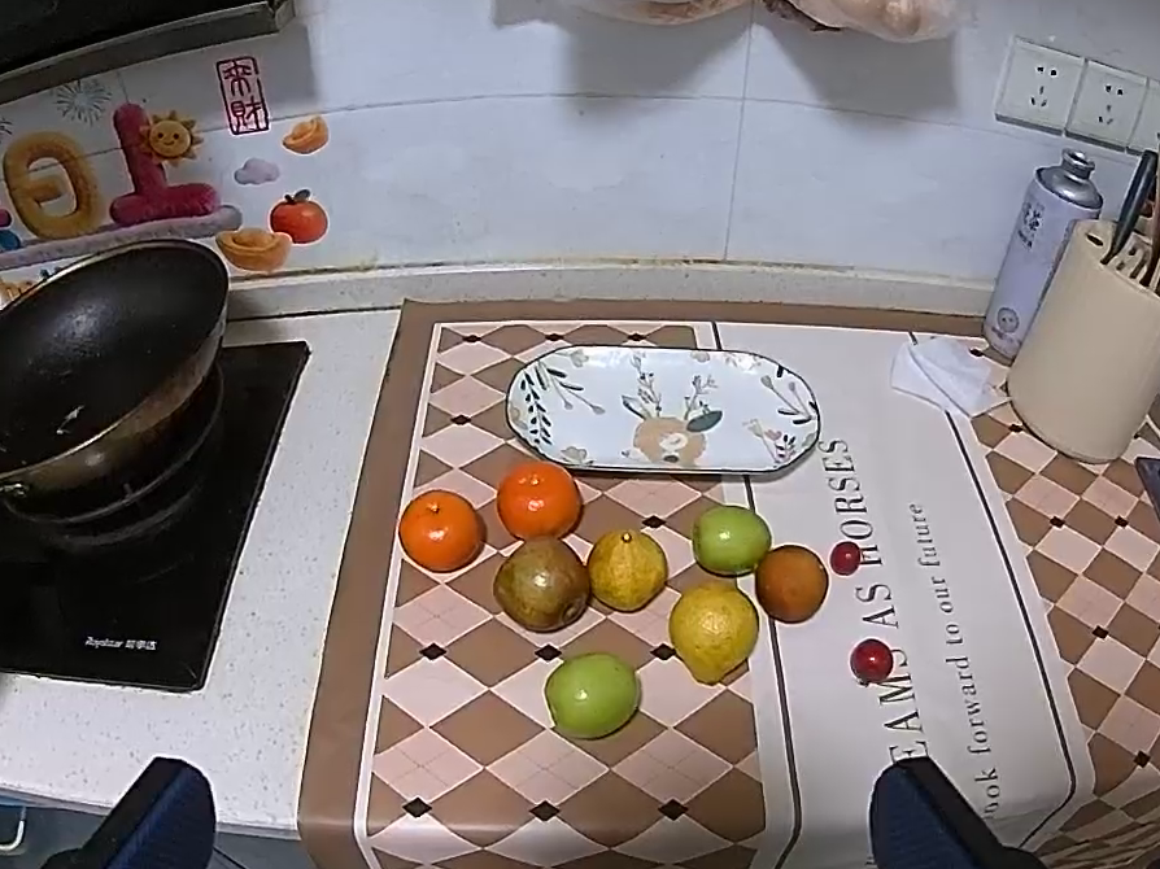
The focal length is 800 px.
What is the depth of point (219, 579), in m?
0.621
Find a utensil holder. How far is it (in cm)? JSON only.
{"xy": [1103, 363], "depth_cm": 59.8}
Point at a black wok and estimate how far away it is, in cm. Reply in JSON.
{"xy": [81, 370], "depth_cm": 69.9}
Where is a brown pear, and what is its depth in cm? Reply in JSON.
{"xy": [540, 581], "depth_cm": 55.3}
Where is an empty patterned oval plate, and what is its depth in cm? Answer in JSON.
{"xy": [661, 406], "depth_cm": 72.3}
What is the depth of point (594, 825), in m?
0.493
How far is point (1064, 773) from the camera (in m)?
0.486
